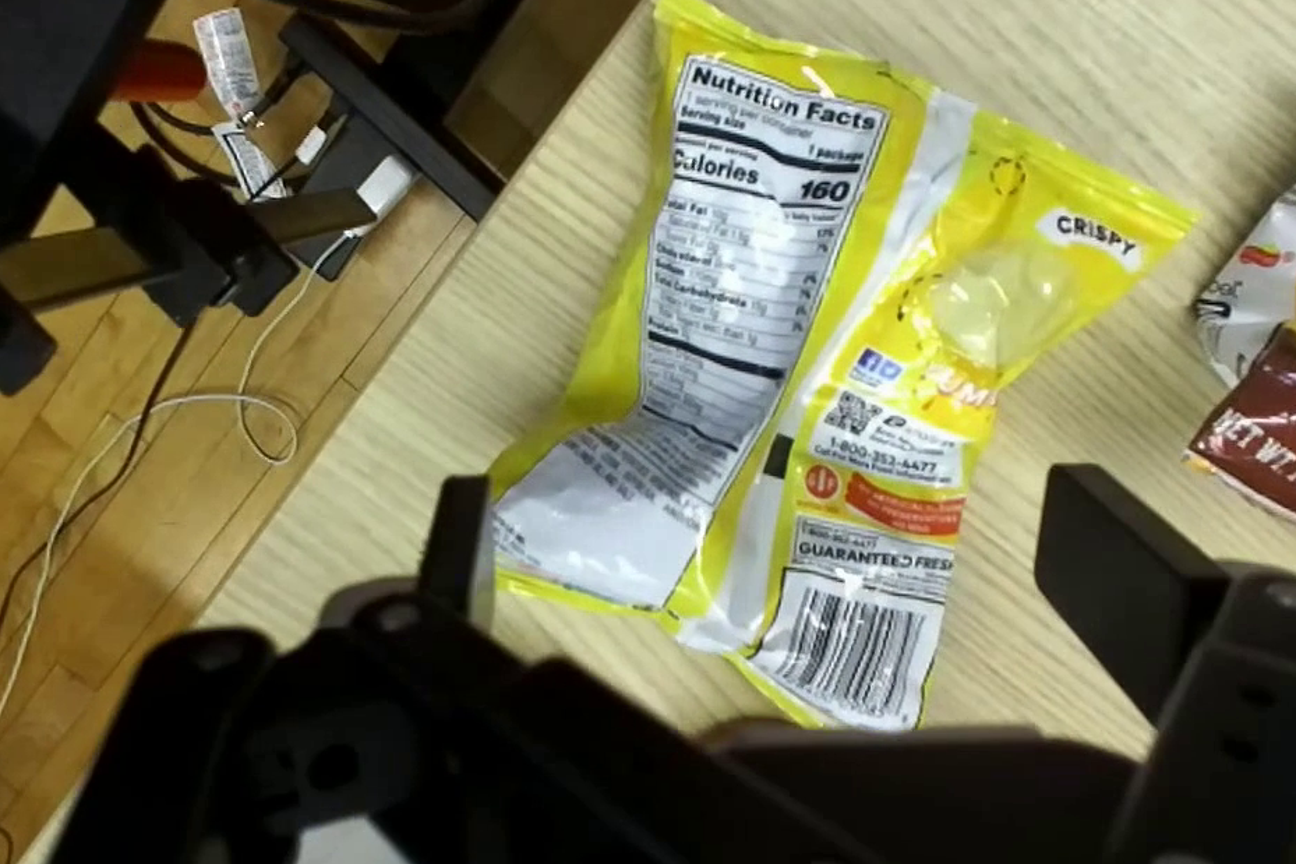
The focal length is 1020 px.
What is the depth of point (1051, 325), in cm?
23.2
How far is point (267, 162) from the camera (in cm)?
100.7
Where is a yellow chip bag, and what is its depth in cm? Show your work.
Pixel: (879, 243)
Edge pixels: (687, 642), (935, 88)
Apparent span = sqrt((935 - 687)^2 + (642 - 88)^2) = 607 px
Physical span: about 14.2 cm
Distance from the camera = focal length * physical span / apparent span = 1020 * 14.2 / 607 = 23.9 cm
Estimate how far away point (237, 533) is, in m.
1.25
